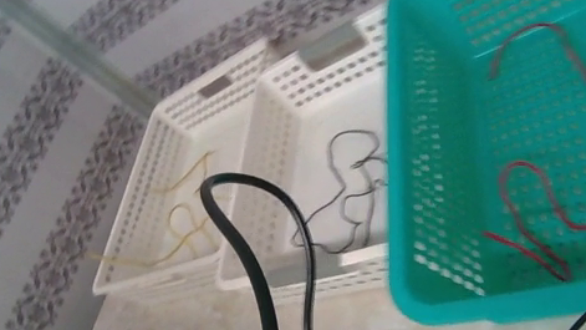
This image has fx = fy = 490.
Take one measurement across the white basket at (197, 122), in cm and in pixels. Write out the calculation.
True size ≈ 34.5 cm
Edges: (151, 300), (211, 70)
Size in pixels = √((211 − 151)² + (300 − 70)²) = 238 px
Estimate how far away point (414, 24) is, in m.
0.460
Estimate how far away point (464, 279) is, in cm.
35.4
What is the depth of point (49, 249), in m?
0.797
